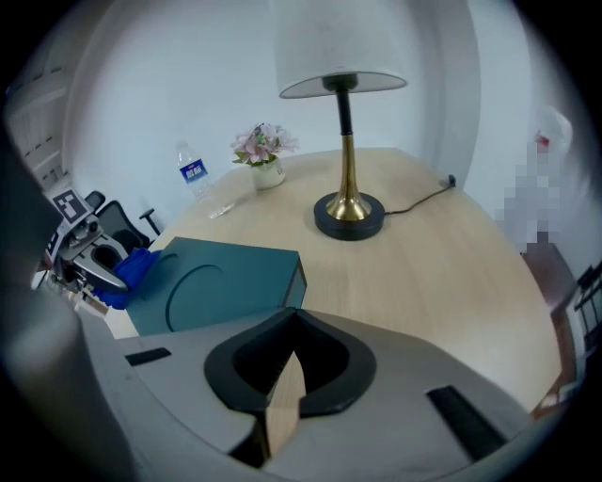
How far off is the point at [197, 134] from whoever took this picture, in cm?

63.7 cm

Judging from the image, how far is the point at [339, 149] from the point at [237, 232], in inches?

27.2 in

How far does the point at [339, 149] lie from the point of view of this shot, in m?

0.671 m

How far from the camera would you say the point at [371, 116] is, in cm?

53.2 cm

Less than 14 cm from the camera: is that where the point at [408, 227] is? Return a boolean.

false

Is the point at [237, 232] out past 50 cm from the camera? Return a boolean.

false

